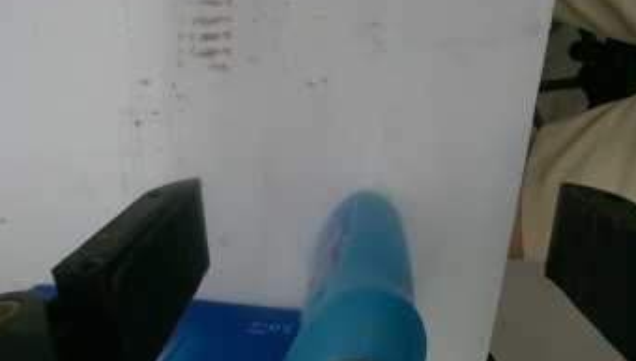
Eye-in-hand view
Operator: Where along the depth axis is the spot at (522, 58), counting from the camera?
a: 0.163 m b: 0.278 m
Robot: b
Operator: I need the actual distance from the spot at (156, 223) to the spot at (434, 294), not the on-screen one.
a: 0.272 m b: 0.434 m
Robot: a
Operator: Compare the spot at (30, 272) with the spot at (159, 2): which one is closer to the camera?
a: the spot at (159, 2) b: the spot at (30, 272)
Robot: a
